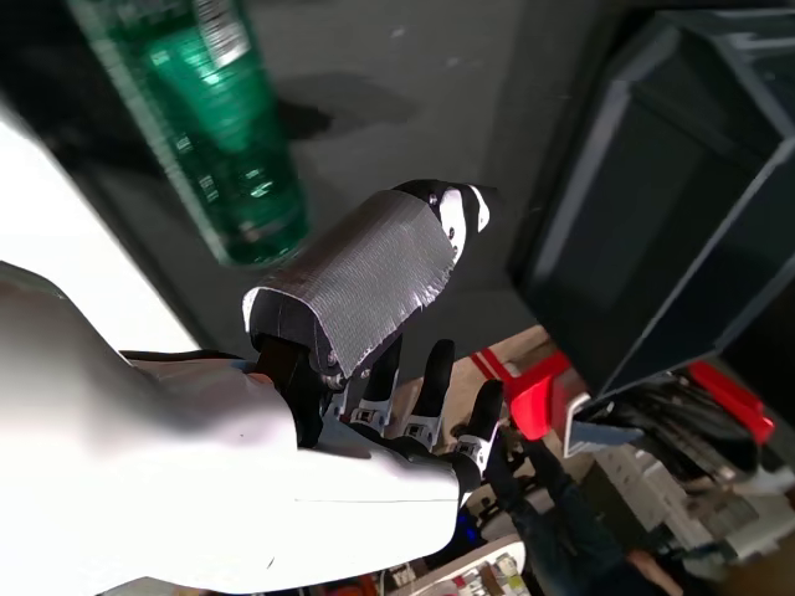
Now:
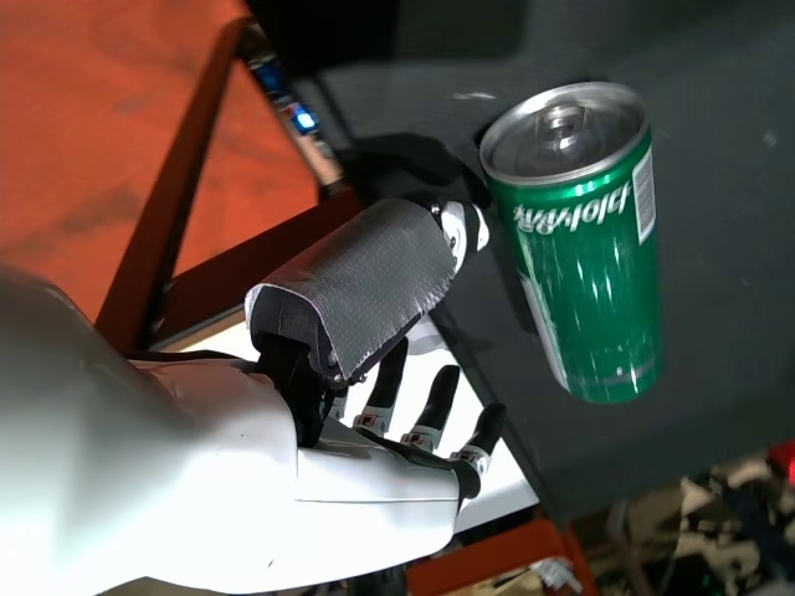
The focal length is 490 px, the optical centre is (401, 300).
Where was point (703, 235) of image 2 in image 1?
[358, 122]
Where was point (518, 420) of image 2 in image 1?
[203, 310]
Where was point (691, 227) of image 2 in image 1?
[344, 110]
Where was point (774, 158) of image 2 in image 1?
[408, 53]
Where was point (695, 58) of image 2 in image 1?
out of view
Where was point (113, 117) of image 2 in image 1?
out of view
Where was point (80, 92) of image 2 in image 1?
out of view
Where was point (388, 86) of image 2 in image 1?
out of view
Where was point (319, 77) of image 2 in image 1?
out of view
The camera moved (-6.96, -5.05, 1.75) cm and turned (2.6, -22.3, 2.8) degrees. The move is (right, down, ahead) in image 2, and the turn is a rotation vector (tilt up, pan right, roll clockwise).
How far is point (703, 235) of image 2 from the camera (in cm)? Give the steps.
Match in image 1: (358, 122)
Lens distortion: small
Corrected for the turn = (358, 122) rotated by (-2.6, 22.3, -2.8) degrees = (544, 138)
Shift in x = 544 - 703 = -159 px
Pixels from centre = 544 - 401 = 143 px
Depth = (focal length · move right - pixels from centre · move ahead) / shift = (490 · (-6.96) - 143 · 1.75) / (-159) = (-3410.4 - 250.25) / (-159) = -3660.65 / (-159) = 23.0 cm
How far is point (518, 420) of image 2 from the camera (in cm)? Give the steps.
Match in image 1: (203, 310)
Lens distortion: small
Corrected for the turn = (203, 310) rotated by (-2.6, 22.3, -2.8) degrees = (404, 335)
Shift in x = 404 - 518 = -114 px
Pixels from centre = 404 - 401 = 3 px
Depth = (focal length · move right - pixels from centre · move ahead) / shift = (490 · (-6.96) - 3 · 1.75) / (-114) = (-3410.4 - 5.25) / (-114) = -3415.65 / (-114) = 30.0 cm
